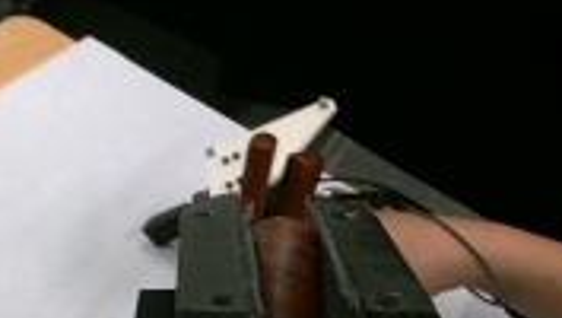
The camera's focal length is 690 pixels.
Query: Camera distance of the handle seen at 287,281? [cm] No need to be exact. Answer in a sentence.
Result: Its depth is about 10 cm.
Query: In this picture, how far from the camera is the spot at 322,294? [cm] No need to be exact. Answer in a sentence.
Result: The camera is 10 cm from the spot at 322,294.
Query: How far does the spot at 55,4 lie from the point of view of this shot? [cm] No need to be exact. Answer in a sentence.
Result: It's roughly 161 cm from the lens.
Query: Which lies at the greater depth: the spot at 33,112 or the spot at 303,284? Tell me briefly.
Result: Farther: the spot at 33,112
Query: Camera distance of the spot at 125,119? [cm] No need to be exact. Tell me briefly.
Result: Looks like 59 cm.
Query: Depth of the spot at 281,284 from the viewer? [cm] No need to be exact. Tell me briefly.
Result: 10 cm.
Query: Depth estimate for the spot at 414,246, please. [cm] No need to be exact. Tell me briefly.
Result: Maybe 44 cm.
